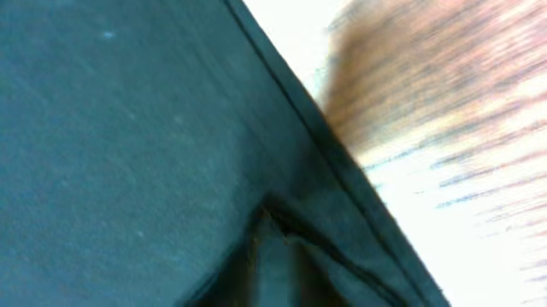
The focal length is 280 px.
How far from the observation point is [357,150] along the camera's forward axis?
10.3 cm

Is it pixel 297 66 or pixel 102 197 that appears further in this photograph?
pixel 102 197

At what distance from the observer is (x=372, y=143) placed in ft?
0.33

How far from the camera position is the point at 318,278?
0.211 ft

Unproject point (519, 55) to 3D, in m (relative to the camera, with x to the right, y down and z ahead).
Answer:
(0.075, -0.029, 0.083)

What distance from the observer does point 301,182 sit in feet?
0.36

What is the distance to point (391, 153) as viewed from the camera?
0.10m

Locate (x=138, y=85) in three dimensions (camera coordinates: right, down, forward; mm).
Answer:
(-53, -26, 109)

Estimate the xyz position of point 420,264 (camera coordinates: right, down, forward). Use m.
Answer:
(0.063, 0.047, 0.116)

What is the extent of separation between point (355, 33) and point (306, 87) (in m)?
0.02

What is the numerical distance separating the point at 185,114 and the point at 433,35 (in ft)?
0.30

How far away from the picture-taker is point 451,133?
0.10 metres

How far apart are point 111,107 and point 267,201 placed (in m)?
0.08

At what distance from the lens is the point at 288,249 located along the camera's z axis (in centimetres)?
12.5

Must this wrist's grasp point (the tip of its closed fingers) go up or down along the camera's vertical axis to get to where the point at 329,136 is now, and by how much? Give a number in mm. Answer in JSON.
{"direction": "up", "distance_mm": 41}

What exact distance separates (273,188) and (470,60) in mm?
80

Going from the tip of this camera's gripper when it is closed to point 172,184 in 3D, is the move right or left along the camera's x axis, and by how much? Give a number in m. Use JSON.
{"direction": "left", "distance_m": 0.044}

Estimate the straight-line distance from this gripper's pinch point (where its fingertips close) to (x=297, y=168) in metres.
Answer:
0.03

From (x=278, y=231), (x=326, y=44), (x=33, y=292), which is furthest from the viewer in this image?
(x=33, y=292)

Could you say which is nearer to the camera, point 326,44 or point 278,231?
point 326,44

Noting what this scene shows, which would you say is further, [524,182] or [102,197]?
[102,197]

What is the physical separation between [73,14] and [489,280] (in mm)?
195

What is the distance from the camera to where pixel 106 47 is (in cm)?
10.5

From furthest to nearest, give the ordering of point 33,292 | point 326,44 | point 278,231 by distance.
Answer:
point 33,292, point 278,231, point 326,44

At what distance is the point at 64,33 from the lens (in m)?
0.11

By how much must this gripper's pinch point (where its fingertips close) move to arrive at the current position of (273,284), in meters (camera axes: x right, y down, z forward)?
(0.001, 0.029, 0.038)

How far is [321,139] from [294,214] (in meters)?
0.04
